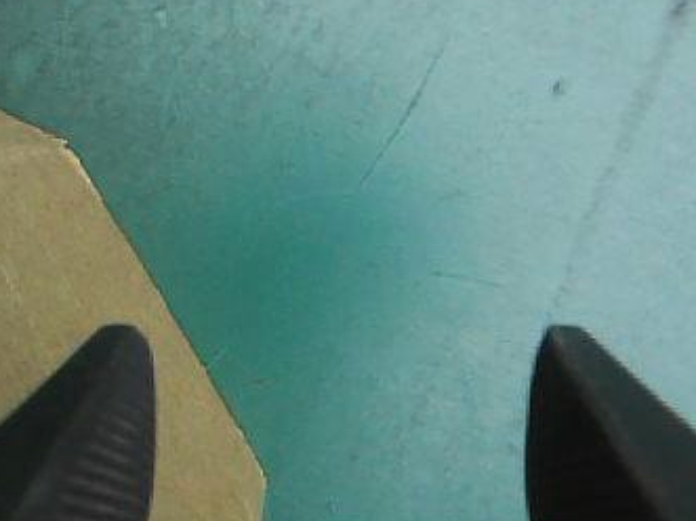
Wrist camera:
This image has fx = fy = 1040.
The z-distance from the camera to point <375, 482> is eleven inches.
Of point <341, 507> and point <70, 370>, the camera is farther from point <341, 507>.
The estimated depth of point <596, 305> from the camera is eleven inches.
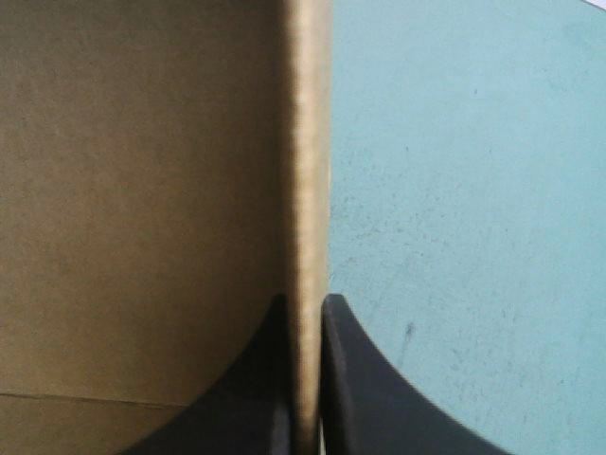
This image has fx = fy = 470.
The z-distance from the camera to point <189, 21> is five inches.
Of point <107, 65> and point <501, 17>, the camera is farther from point <501, 17>.
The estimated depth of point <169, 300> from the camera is six inches.
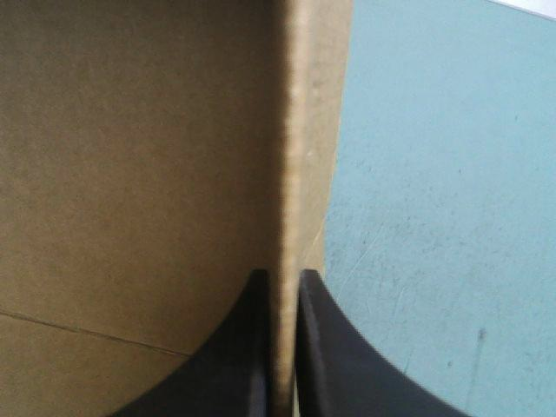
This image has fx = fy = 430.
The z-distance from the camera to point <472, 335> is fourteen inches.
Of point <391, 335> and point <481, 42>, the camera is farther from point <481, 42>.
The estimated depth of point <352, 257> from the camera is fifteen inches.
